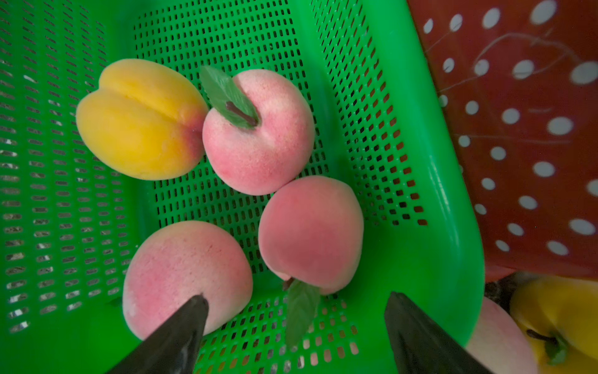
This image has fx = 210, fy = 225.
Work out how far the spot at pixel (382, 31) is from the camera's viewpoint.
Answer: 123 mm
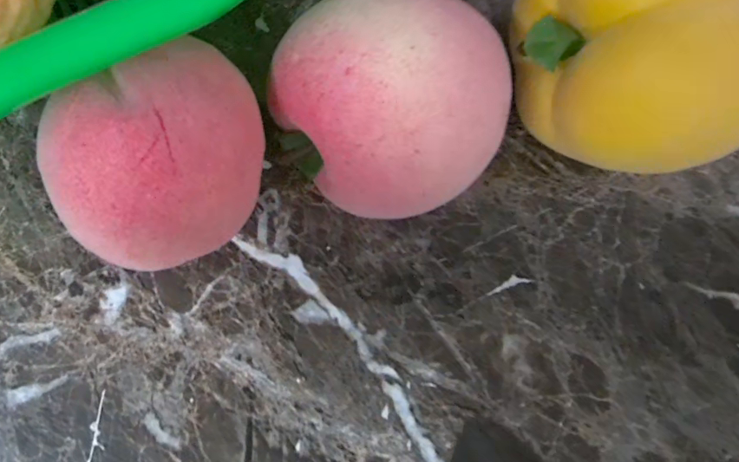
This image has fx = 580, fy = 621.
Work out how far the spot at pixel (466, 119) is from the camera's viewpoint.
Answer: 187 mm
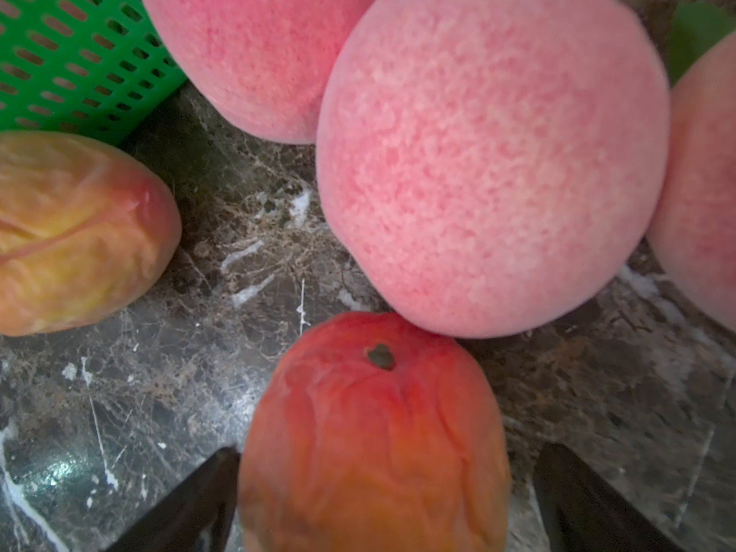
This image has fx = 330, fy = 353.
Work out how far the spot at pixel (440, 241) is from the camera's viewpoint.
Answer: 63 mm
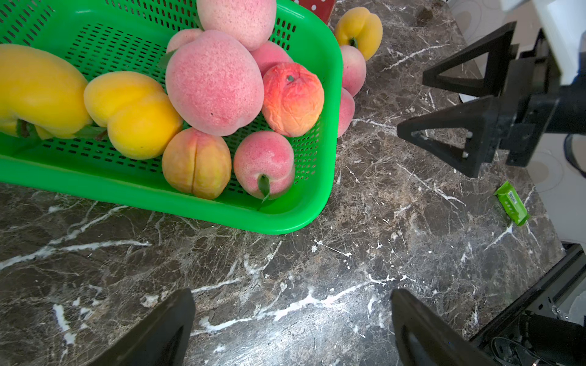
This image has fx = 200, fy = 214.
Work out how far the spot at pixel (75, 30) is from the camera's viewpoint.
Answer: 258 mm
